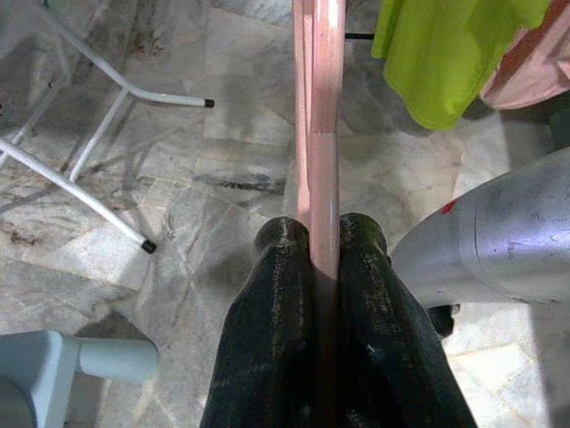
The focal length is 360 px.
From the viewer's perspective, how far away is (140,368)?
2.227 ft

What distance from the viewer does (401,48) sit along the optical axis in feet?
2.60

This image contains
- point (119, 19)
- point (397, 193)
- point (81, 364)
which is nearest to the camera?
point (81, 364)

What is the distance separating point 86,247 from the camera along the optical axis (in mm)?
869

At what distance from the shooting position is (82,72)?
118.0 cm

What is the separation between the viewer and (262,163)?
0.95m

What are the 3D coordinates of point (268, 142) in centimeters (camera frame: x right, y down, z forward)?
(-5.0, -19.0, 98.0)

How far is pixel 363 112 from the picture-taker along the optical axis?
3.336 feet

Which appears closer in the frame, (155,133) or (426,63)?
(426,63)

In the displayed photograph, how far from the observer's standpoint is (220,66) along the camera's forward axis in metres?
1.15

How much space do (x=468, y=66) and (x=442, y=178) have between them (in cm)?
27.0

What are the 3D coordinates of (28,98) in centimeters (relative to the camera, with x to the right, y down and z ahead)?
(-81.6, -36.0, 113.8)

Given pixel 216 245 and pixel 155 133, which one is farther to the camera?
pixel 155 133

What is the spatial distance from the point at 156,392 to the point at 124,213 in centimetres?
43.0

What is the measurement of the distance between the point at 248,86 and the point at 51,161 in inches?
23.50

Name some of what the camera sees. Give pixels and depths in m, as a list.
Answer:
- lime-green cloth [441, 49]: 0.736 m

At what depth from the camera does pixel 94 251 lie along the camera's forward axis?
0.86 metres

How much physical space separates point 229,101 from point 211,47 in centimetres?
26.6
